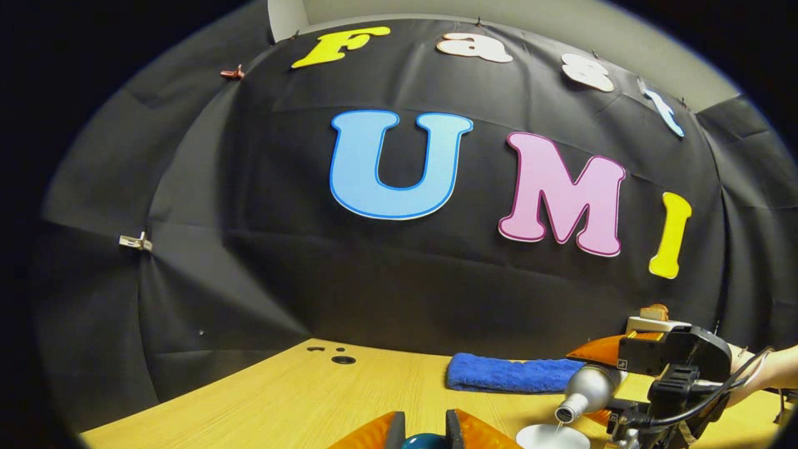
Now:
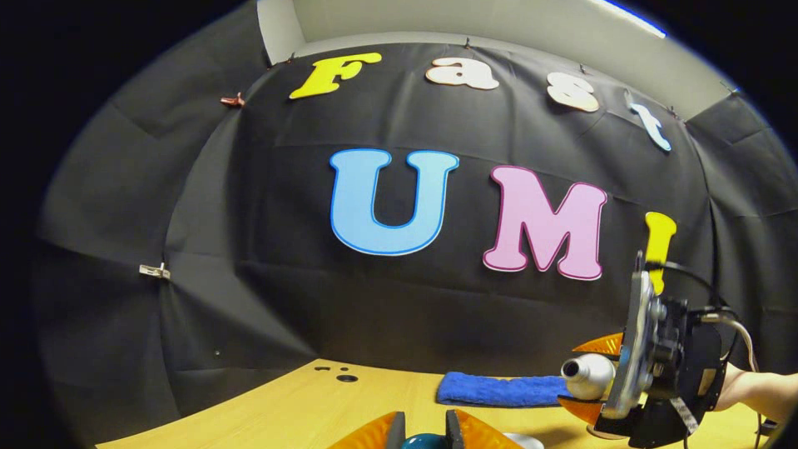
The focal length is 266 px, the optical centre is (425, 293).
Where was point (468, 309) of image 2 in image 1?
[480, 283]
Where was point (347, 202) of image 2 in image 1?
[349, 163]
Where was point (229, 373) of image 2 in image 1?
[215, 355]
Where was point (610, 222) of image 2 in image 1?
[628, 198]
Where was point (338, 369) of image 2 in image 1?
[333, 350]
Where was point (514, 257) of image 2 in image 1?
[532, 227]
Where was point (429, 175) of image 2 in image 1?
[441, 136]
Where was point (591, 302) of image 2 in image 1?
[608, 281]
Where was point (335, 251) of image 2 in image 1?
[335, 217]
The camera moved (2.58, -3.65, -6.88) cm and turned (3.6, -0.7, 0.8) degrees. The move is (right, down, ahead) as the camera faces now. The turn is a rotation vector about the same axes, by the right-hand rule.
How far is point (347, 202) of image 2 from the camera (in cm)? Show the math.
In image 1: (349, 163)
Lens distortion: too large to triangulate
Depth ≈ 60.6 cm
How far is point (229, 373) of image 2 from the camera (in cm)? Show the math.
In image 1: (215, 355)
Lens distortion: too large to triangulate
Depth ≈ 57.2 cm
